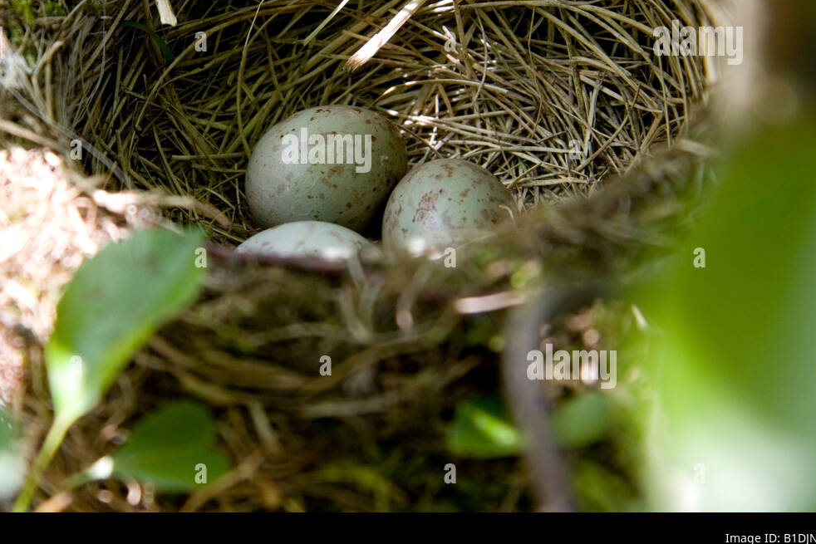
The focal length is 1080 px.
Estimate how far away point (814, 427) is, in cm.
11.0
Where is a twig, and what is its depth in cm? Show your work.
Location: (532, 398)
Opposite edges: (536, 298), (543, 510)
Apparent span = sqrt((543 - 536)**2 + (510 - 298)**2) = 212 px
True span ~ 3.0 cm
Depth = focal length * true span / apparent span = 1080 * 3.0 / 212 = 15.3 cm
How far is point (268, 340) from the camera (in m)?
0.223
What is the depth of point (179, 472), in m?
0.198
